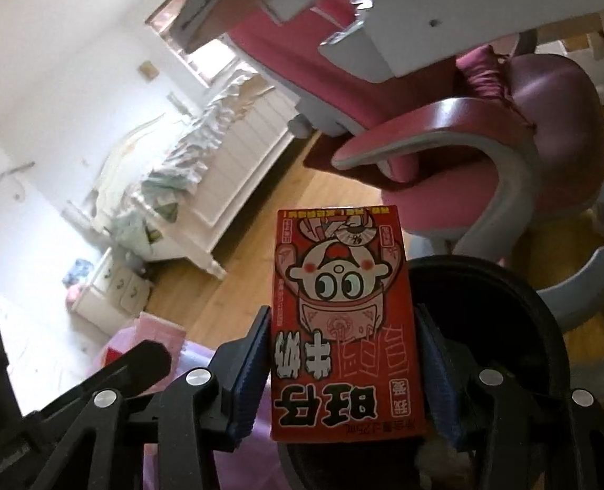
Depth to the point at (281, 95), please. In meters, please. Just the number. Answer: 2.23
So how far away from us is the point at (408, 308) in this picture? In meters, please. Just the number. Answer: 0.11
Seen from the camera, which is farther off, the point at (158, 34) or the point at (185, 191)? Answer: point at (158, 34)
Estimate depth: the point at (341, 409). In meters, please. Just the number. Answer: 0.09
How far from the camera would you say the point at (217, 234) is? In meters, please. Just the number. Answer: 1.90
